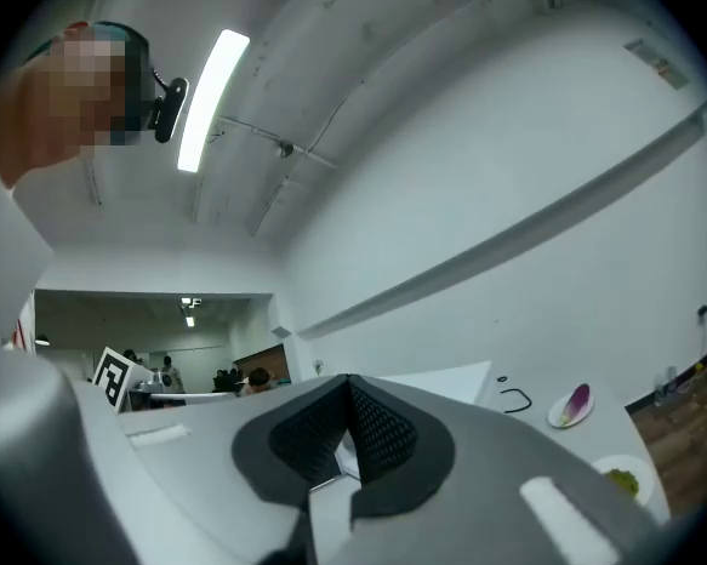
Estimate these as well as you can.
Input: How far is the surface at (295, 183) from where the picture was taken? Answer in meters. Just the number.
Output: 1.947
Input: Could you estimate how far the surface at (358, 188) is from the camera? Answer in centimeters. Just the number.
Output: 171.1
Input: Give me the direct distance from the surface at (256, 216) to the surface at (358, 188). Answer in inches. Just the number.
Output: 69.6
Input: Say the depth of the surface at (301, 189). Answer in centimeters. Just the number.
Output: 217.0
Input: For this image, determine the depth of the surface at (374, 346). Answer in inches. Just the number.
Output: 67.1
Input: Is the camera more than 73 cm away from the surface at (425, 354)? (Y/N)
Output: Y
